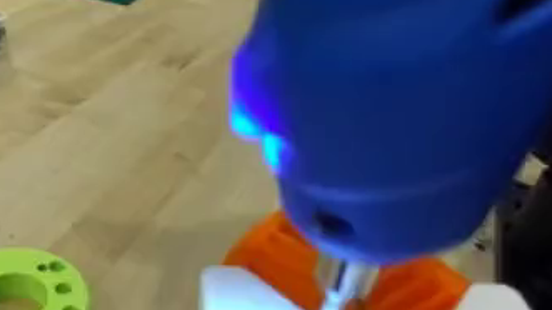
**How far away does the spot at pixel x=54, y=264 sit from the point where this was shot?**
35.6cm

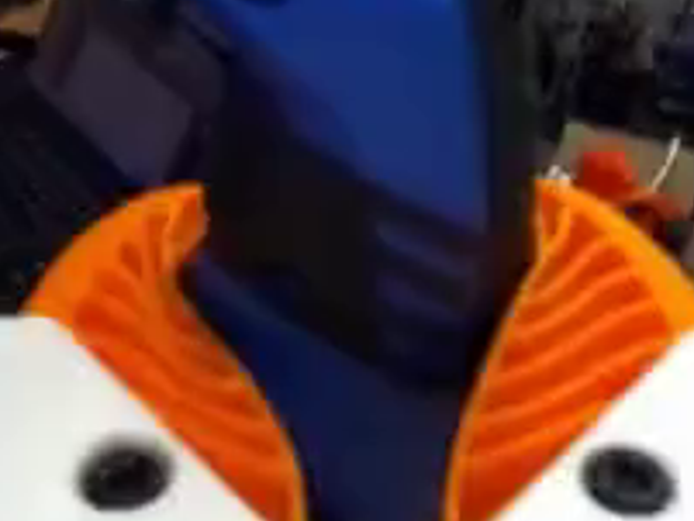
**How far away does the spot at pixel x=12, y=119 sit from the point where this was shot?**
112.4cm

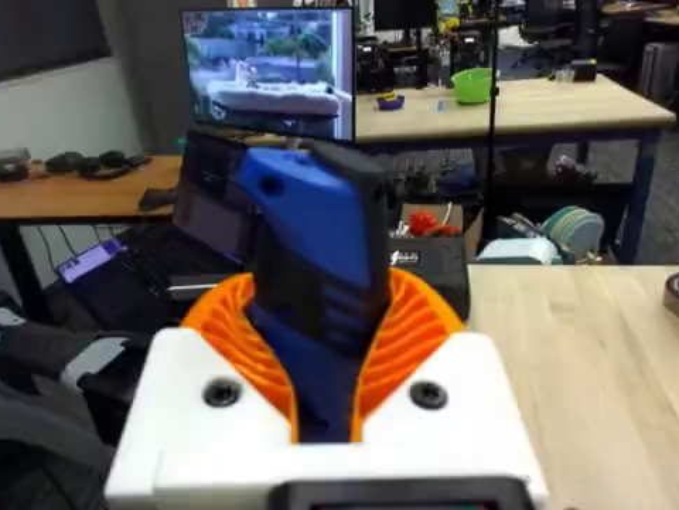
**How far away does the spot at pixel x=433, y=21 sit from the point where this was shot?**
491.2cm

